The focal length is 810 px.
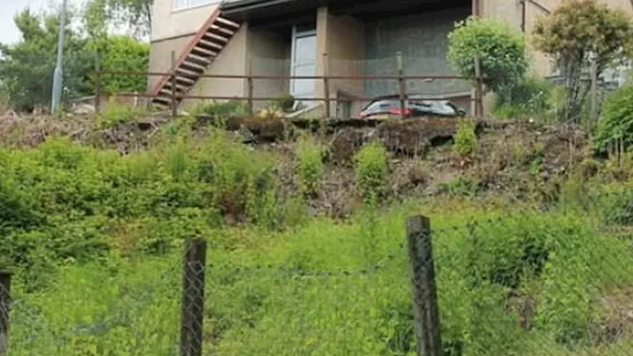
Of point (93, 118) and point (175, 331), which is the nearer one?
point (175, 331)

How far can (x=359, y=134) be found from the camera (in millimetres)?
16631

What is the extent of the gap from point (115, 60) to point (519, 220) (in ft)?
98.4

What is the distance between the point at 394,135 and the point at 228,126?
364cm

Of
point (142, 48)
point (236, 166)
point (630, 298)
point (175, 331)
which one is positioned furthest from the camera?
point (142, 48)

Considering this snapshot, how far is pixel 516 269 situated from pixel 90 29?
1918 inches

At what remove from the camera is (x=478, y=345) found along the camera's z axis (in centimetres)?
481

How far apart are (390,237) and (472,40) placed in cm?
1046

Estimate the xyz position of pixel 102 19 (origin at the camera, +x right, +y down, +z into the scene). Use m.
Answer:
(-14.04, -10.38, 53.85)

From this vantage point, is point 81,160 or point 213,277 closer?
point 213,277

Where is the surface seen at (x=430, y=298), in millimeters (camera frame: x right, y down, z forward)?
(512, 542, 3631)

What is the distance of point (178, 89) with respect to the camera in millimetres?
23582

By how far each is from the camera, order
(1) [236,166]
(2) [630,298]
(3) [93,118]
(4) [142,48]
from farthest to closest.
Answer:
(4) [142,48]
(3) [93,118]
(1) [236,166]
(2) [630,298]

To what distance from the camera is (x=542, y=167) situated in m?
14.5

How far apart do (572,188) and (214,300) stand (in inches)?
292

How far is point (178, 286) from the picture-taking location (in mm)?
5372

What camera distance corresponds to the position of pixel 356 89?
2266 centimetres

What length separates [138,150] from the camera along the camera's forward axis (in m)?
16.5

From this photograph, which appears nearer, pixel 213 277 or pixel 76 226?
pixel 213 277

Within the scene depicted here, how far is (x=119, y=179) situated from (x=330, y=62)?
1105cm

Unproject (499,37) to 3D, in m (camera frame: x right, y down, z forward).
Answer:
(4.19, -3.21, 18.67)

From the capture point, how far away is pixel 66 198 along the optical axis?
1303 centimetres

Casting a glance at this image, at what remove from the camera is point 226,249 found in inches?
459
